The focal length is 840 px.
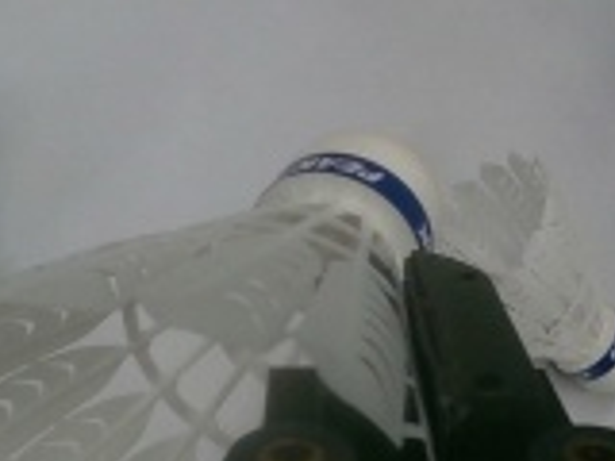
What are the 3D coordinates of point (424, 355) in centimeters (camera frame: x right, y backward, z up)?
(1.3, -9.0, -1.4)

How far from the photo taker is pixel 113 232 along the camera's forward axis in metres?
0.246

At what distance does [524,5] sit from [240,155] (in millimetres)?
153

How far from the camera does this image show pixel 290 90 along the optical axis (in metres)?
0.291

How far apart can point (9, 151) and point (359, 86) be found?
12.3 cm

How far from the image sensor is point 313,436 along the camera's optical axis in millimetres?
75

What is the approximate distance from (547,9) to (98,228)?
21.6 centimetres

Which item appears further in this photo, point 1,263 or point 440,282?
point 1,263

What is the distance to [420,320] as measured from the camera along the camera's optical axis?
0.096m

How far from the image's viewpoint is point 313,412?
86 millimetres

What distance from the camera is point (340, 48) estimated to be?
308 mm

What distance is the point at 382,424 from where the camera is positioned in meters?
0.086

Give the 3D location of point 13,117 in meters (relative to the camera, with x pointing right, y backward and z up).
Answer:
(-0.088, -0.253, 0.034)

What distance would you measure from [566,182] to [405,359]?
0.238 meters

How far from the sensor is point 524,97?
327mm

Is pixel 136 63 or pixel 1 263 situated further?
pixel 136 63

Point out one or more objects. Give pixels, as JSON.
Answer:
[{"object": "shuttlecock", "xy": [270, 263]}]
